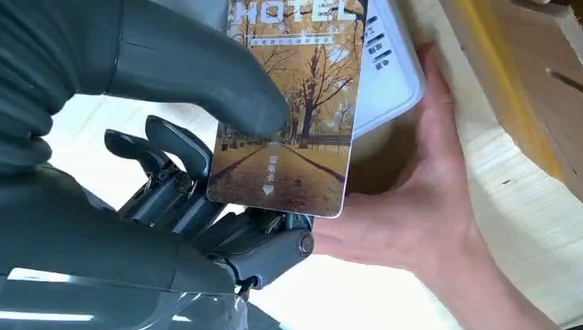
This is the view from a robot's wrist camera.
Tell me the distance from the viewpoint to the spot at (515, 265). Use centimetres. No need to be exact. 28 cm
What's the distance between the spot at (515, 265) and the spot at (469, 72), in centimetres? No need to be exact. 18 cm
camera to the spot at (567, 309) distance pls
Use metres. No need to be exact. 0.31 m
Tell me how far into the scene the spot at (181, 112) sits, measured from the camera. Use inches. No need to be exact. 8 in
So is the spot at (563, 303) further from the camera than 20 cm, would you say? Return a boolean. true
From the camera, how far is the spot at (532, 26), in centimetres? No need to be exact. 9 cm
